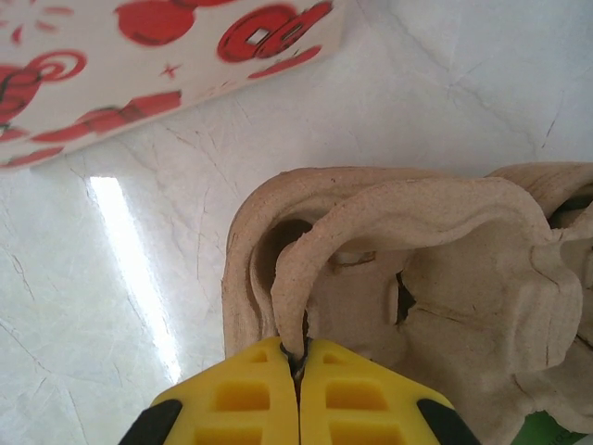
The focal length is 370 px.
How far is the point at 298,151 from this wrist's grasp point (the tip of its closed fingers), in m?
0.157

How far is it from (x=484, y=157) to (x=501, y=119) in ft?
0.082

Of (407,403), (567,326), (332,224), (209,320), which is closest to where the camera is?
(407,403)

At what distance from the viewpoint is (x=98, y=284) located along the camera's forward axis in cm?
24.1

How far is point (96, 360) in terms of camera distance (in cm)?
24.9

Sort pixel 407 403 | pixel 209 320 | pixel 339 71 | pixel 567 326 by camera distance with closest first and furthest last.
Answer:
pixel 407 403, pixel 567 326, pixel 339 71, pixel 209 320

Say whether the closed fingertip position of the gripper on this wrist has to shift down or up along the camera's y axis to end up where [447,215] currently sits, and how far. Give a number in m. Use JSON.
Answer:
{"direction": "up", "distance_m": 0.037}

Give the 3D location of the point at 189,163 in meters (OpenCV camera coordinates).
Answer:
(-0.065, -0.038, 0.229)

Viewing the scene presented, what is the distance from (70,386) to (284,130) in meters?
0.229

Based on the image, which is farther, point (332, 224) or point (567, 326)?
point (567, 326)

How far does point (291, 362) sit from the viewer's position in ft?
0.255

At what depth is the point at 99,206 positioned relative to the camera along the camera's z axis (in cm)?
23.3

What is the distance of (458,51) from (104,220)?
24.5 cm

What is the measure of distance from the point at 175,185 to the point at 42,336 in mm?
141

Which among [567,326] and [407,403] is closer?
[407,403]

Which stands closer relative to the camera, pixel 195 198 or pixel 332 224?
pixel 332 224

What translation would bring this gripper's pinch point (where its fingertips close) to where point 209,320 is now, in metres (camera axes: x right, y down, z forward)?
(-0.057, 0.030, 0.151)

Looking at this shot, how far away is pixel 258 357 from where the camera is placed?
80 mm

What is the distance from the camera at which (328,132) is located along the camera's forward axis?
226 mm

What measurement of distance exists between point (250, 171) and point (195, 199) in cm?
4.0

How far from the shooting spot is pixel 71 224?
23.5 cm

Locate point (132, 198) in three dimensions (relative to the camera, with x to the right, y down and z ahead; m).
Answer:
(-0.103, -0.016, 0.233)

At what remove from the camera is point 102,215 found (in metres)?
0.234

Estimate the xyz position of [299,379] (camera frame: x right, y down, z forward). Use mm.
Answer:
(1, 30, 70)

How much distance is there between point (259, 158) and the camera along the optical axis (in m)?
0.229

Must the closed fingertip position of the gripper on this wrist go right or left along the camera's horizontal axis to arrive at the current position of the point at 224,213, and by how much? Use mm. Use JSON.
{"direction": "left", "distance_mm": 45}

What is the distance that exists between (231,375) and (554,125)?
249 millimetres
